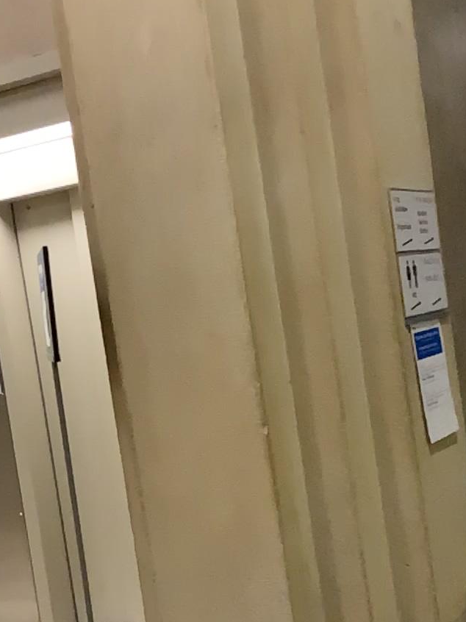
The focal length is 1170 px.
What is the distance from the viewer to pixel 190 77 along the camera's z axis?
12.3 ft

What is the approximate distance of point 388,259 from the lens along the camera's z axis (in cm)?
387

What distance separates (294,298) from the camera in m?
3.80

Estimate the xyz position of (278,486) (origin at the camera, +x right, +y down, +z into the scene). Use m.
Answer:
(0.15, 0.57, 3.78)

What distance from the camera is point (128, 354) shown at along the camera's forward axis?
3.92 meters

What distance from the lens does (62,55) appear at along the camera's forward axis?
398 cm

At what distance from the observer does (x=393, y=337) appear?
385 centimetres

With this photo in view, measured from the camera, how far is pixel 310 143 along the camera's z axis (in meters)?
3.84

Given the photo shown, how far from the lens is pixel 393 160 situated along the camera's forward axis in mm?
3995

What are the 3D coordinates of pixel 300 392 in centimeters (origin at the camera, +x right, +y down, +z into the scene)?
(22, 26, 380)

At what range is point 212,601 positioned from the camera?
12.6ft

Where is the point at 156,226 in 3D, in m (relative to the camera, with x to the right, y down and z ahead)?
(-0.25, -0.27, 3.82)
